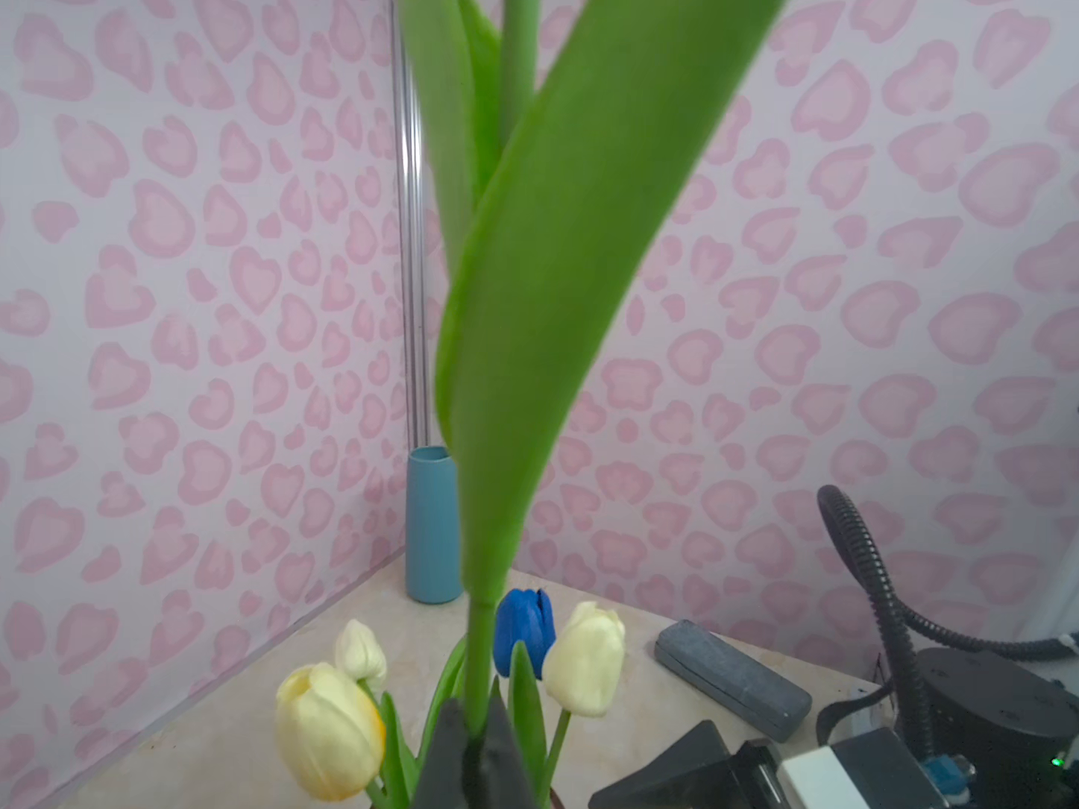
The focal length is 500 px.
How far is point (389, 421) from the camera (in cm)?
88.8
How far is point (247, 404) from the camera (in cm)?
64.8
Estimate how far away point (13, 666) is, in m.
0.468
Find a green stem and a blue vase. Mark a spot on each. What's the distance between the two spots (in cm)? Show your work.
Green stem: pixel (480, 607), depth ≈ 8.0 cm
Blue vase: pixel (435, 579), depth ≈ 75.6 cm
Offset in the image plane ≈ 17.9 cm
Depth offset = 75.6 - 8.0 = 67.6 cm
Straight-line distance = sqrt(offset in the image plane^2 + depth offset^2) = sqrt(17.9^2 + 67.6^2) = 69.9 cm
